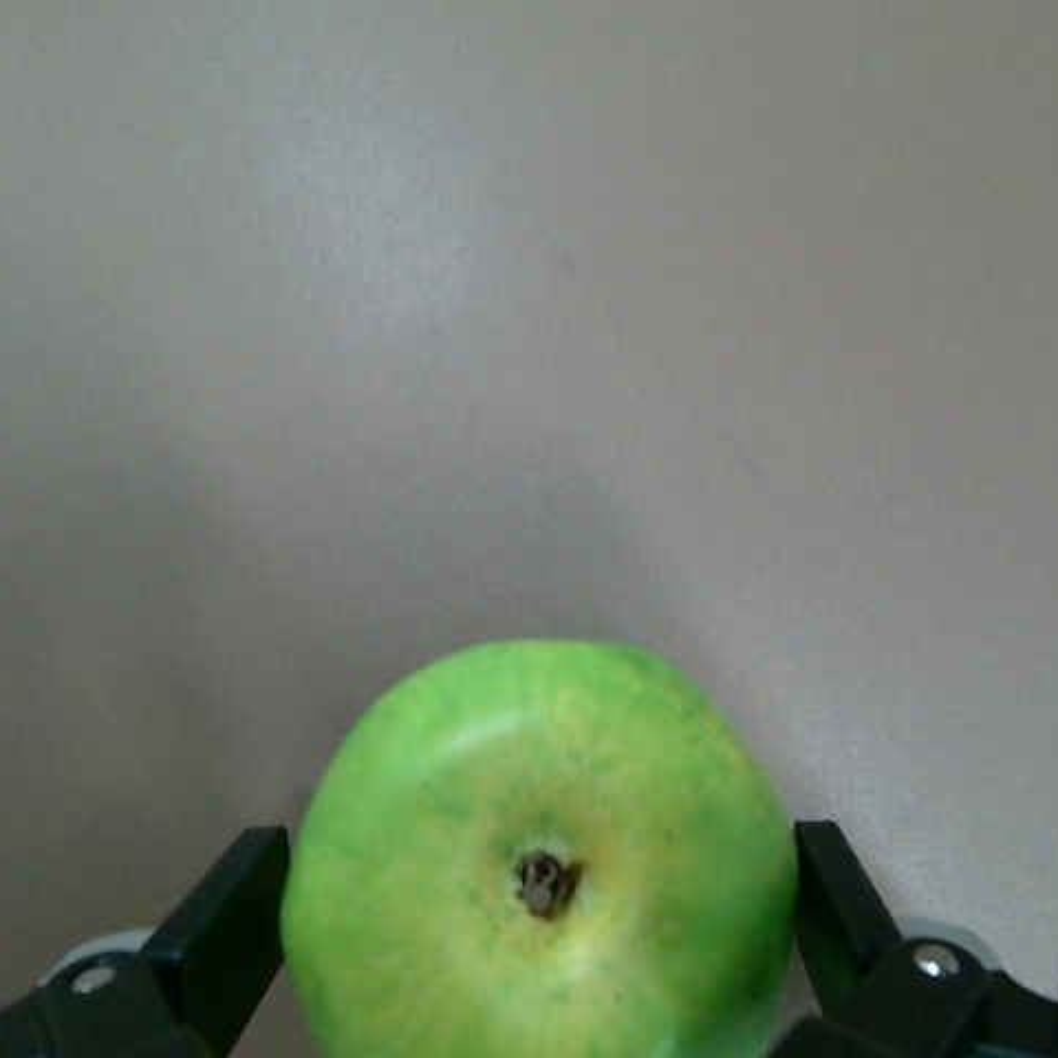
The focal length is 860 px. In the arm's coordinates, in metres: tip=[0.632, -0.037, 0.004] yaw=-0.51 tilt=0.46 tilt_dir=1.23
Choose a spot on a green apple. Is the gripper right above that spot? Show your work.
Green apple: at (549, 849)
Spot straight below the gripper: (541, 842)
Error right in the picture ≈ 0.008 m
Error up in the picture ≈ 0.000 m
Picture right, in the arm's axes = (cos(yaw), sin(yaw)) = (cos(-0.51), sin(-0.51)) = (0.873, -0.488)
Picture up, in the arm's axes = (-sin(yaw), cos(yaw)) = (0.488, 0.873)
Move = error right × picture right + error up × picture up = 0.008 × (0.873, -0.488) + 0.000 × (0.488, 0.873) = (0.007, -0.004) m
Goal = tip + move = (0.632, -0.037) + (0.007, -0.004) = (0.639, -0.041) m
Length of the move = √(0.007² + (-0.004)²) = 0.008 m
Lined up (within 0.02 m)? 0.008 < 0.02, so yes
